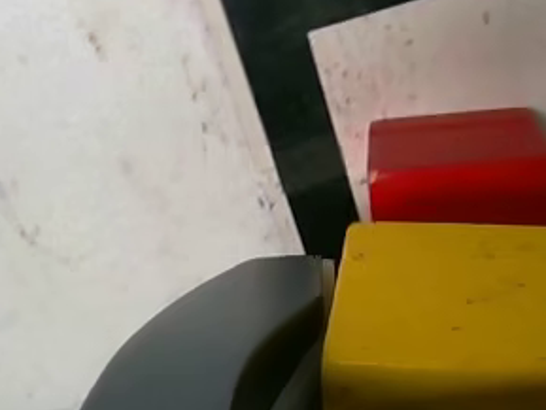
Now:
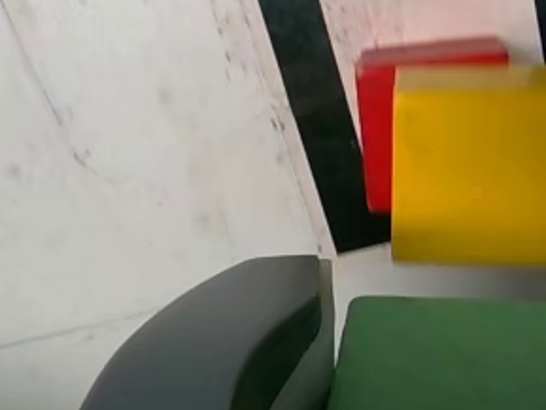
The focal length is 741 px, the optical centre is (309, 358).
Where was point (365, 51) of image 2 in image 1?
[373, 124]
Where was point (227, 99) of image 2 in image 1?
[204, 173]
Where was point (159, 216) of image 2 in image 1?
[126, 300]
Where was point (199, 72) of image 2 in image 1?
[169, 143]
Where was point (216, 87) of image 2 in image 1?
[190, 161]
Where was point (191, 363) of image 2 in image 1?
on the gripper
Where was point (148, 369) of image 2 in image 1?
on the gripper
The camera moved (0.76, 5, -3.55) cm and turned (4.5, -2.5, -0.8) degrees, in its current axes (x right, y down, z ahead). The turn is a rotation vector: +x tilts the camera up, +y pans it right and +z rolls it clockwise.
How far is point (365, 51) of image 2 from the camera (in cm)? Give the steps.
Match in image 1: (373, 124)
Lens distortion: small
Corrected for the turn = (373, 124) rotated by (-4.5, 2.5, 0.8) degrees = (407, 187)
Disparity in y = 187 - 51 = 136 px
Pixels from centre = 187 - 358 = -171 px
Depth = (focal length * move down - pixels from centre * move ahead) / disparity = (741 * 5 - (-171) * (-3.55)) / 136 = (3705 - 607.05) / 136 = 3097.95 / 136 = 22.8 cm
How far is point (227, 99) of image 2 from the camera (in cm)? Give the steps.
Match in image 1: (204, 173)
Lens distortion: small
Corrected for the turn = (204, 173) rotated by (-4.5, 2.5, 0.8) degrees = (240, 233)
Disparity in y = 233 - 99 = 134 px
Pixels from centre = 233 - 358 = -125 px
Depth = (focal length * move down - pixels from centre * move ahead) / disparity = (741 * 5 - (-125) * (-3.55)) / 134 = (3705 - 443.75) / 134 = 3261.25 / 134 = 24.3 cm
